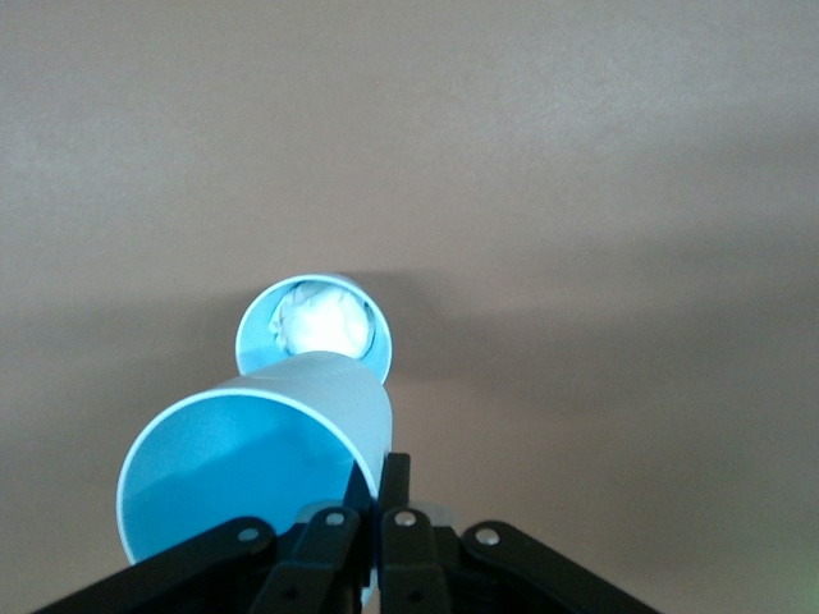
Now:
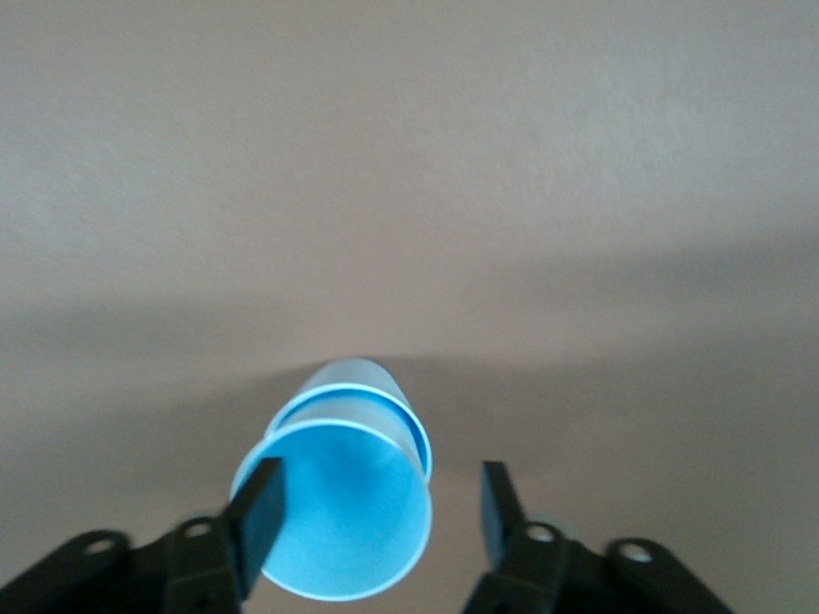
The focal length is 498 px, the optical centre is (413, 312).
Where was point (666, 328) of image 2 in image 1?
[621, 238]
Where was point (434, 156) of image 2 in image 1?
[394, 77]
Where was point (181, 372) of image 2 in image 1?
[167, 292]
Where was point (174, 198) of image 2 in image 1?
[151, 125]
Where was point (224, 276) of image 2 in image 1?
[202, 199]
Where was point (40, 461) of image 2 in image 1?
[42, 379]
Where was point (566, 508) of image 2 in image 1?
[533, 413]
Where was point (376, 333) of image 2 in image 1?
[347, 249]
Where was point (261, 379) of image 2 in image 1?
[242, 296]
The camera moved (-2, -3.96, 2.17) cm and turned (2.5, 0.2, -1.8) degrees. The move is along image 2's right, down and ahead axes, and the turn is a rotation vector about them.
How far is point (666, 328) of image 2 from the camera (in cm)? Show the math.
In image 1: (621, 238)
Lens distortion: small
With the camera's turn undone = (621, 238) rotated by (-2.5, -0.2, 1.8) degrees = (620, 267)
Disparity in y = 267 − 328 = -61 px
Pixels from centre = 267 − 312 = -45 px
Depth = (focal length × move down − pixels from centre × move ahead) ÷ disparity = (498 × (-3.96) − (-45) × 2.17) ÷ (-61) = (-1972.08 − (-97.65)) ÷ (-61) = -1874.43 ÷ (-61) = 30.7 cm
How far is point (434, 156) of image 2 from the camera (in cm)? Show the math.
In image 1: (394, 77)
Lens distortion: small
With the camera's turn undone = (394, 77) rotated by (-2.5, -0.2, 1.8) degrees = (400, 103)
Disparity in y = 103 − 156 = -53 px
Pixels from centre = 103 − 312 = -209 px
Depth = (focal length × move down − pixels from centre × move ahead) ÷ disparity = (498 × (-3.96) − (-209) × 2.17) ÷ (-53) = (-1972.08 − (-453.53)) ÷ (-53) = -1518.55 ÷ (-53) = 28.7 cm
